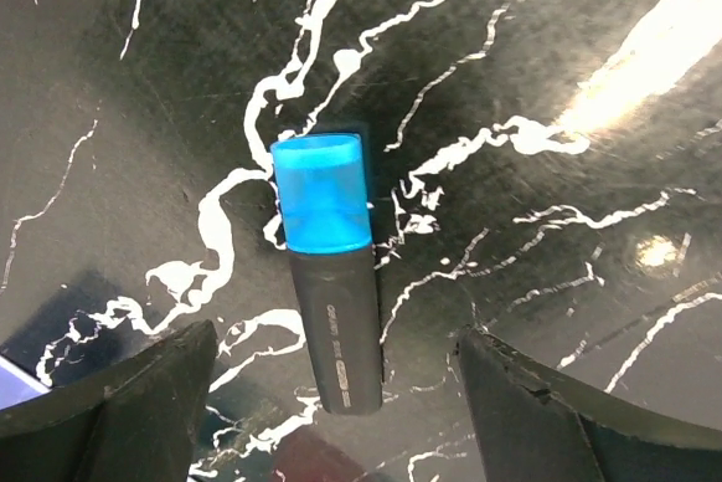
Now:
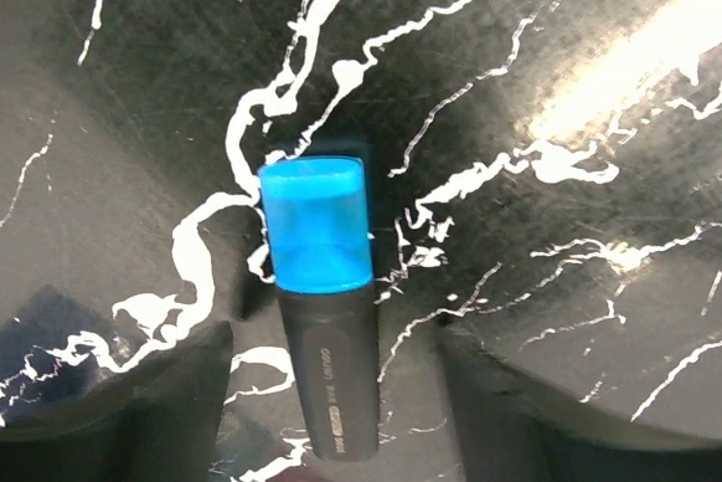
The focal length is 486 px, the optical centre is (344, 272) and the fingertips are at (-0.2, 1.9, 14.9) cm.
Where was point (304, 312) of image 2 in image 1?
[311, 271]
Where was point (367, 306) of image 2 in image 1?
[368, 267]
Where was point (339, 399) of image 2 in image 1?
[344, 354]
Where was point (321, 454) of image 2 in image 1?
[330, 408]
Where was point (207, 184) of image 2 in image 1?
[228, 161]
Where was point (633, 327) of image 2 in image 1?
[611, 288]
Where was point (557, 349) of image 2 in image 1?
[542, 309]
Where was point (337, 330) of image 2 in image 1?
[341, 287]
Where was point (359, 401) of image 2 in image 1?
[363, 358]
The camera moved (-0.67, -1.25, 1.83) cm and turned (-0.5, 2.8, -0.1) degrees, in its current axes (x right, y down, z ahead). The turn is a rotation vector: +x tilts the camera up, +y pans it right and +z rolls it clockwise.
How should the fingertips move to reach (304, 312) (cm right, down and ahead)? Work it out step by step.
In image 1: (311, 271)
Lens distortion: small
Corrected for the turn = (311, 271) rotated by (0.5, -2.8, 0.1) degrees = (287, 267)
Parallax in y = 267 - 312 = -45 px
Pixels from centre = 267 - 272 = -5 px
Depth = (focal length * move down - pixels from centre * move ahead) / parallax = (486 * (-1.25) - (-5) * 1.83) / (-45) = (-607.5 - (-9.15)) / (-45) = -598.35 / (-45) = 13.3 cm
Right of the camera = (x - centre x) * depth / focal length = (304 - 344) * 13.3 / 486 = -1.1 cm
Down from the camera = (y - centre y) * depth / focal length = (312 - 272) * 13.3 / 486 = 1.1 cm
Offset = (right, down, depth) - fingertips = (-1.1, 1.1, 13.3) - (-0.2, 1.9, 14.9) = (-0.9, -0.8, -1.6) cm
Is that point where the fingertips would close? maybe
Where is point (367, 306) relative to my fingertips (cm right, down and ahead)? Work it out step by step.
In image 1: (368, 267)
Lens distortion: small
Corrected for the turn = (368, 267) rotated by (0.5, -2.8, 0.1) degrees = (344, 263)
Parallax in y = 263 - 306 = -43 px
Pixels from centre = 263 - 272 = -9 px
Depth = (focal length * move down - pixels from centre * move ahead) / parallax = (486 * (-1.25) - (-9) * 1.83) / (-43) = (-607.5 - (-16.47)) / (-43) = -591.03 / (-43) = 13.7 cm
Right of the camera = (x - centre x) * depth / focal length = (367 - 344) * 13.7 / 486 = 0.6 cm
Down from the camera = (y - centre y) * depth / focal length = (306 - 272) * 13.7 / 486 = 1.0 cm
Offset = (right, down, depth) - fingertips = (0.6, 1.0, 13.7) - (-0.2, 1.9, 14.9) = (0.8, -0.9, -1.2) cm
Is that point where the fingertips would close? maybe
